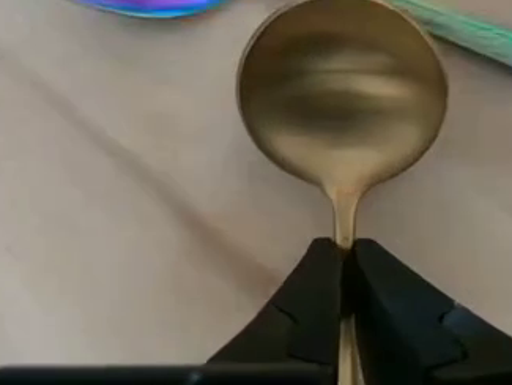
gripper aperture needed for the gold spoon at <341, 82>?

38 mm.

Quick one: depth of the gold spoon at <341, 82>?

102 mm.

